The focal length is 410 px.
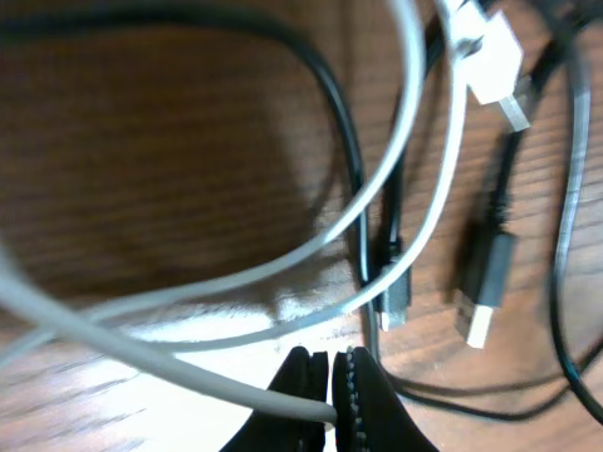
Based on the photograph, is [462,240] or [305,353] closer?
[305,353]

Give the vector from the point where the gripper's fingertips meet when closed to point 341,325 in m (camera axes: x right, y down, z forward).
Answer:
(0.006, -0.005, 0.024)

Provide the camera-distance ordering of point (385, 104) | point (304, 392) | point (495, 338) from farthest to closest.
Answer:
point (495, 338) → point (385, 104) → point (304, 392)

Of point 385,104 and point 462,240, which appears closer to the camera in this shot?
point 385,104

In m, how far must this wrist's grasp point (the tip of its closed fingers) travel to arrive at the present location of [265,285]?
0.026

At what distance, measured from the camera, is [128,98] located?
81 millimetres

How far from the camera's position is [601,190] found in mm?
130

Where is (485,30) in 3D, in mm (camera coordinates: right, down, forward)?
(44, -46, 93)

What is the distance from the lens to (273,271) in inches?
4.13

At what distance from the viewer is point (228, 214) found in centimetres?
9.6

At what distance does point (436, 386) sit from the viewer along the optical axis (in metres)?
0.143

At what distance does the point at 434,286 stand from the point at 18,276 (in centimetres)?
10.6

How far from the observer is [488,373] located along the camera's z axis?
14.9 centimetres

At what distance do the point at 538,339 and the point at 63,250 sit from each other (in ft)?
0.523

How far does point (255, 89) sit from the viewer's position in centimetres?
8.7

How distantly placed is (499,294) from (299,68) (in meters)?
0.086

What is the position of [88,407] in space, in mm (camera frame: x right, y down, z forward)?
(-53, 45, 105)

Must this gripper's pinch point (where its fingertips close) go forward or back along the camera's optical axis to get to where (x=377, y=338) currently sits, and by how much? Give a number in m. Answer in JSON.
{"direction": "forward", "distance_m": 0.027}

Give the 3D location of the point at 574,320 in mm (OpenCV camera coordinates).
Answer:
(109, 38, 154)

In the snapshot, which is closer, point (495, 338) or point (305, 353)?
point (305, 353)

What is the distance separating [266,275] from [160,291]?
0.025m

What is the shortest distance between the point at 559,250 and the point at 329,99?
10.1cm

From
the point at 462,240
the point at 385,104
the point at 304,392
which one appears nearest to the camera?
the point at 304,392

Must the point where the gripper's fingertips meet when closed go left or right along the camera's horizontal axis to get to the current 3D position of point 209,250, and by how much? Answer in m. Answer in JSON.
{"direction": "left", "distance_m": 0.027}

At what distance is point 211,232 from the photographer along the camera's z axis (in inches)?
3.79

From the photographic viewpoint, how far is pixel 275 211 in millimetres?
99

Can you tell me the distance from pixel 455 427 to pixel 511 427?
3.4 centimetres
